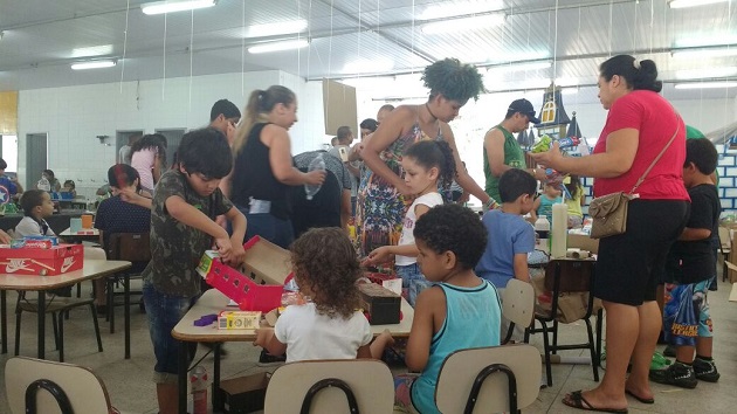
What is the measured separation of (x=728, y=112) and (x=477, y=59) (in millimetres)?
8174

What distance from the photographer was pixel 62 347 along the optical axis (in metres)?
3.84

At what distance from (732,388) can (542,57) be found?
28.8ft

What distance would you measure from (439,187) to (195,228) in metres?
1.20

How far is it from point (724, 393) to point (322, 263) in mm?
2886

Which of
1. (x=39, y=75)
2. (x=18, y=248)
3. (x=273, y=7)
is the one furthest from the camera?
(x=39, y=75)

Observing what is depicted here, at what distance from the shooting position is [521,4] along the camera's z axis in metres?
8.16

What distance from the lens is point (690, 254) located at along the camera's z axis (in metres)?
3.50

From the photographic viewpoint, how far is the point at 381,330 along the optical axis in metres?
2.06

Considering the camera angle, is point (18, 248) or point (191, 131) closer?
point (191, 131)

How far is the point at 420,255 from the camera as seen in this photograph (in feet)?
6.84

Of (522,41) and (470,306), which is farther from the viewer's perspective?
(522,41)

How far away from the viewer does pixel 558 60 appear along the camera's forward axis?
1148cm

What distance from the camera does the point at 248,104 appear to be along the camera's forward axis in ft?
10.2

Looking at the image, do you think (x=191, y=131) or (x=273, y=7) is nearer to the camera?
(x=191, y=131)

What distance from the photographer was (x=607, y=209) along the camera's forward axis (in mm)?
2752

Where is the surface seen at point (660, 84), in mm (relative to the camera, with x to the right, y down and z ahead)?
(1492, -625, 2938)

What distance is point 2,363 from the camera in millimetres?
3807

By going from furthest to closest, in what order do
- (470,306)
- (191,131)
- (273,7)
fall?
(273,7) → (191,131) → (470,306)

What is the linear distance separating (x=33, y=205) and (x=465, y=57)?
861cm

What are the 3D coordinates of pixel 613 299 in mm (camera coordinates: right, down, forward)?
(1209, 459, 2834)

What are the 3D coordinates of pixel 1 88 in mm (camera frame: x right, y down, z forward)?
(-9971, -3228, 15625)

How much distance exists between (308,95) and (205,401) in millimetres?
11037
